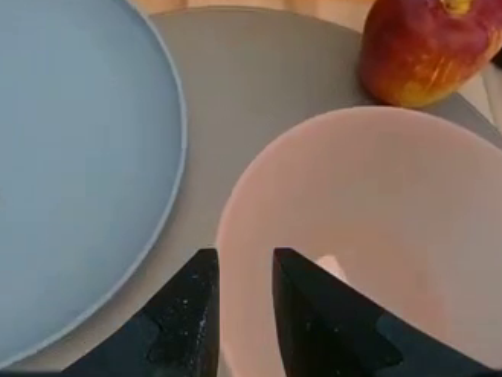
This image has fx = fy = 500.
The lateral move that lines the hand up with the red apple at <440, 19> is 11 cm to the right.
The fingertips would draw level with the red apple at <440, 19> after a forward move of 17 cm.
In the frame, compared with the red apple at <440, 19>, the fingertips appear lower.
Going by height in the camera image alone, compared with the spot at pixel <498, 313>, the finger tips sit higher.
